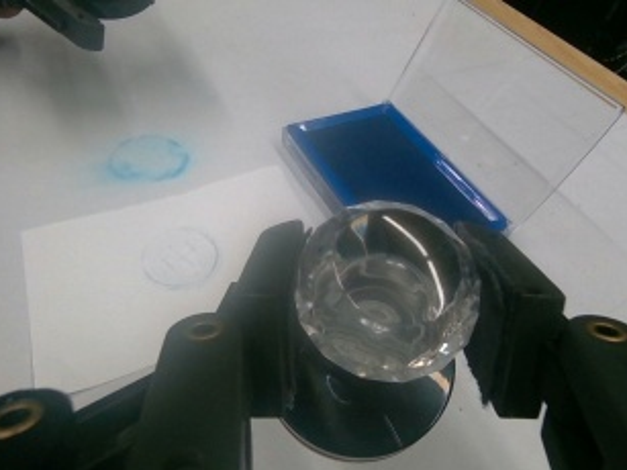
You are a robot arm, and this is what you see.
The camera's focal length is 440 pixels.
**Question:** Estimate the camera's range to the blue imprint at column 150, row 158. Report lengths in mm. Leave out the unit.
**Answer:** 281

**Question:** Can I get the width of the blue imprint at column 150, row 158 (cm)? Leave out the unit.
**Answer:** 5.0

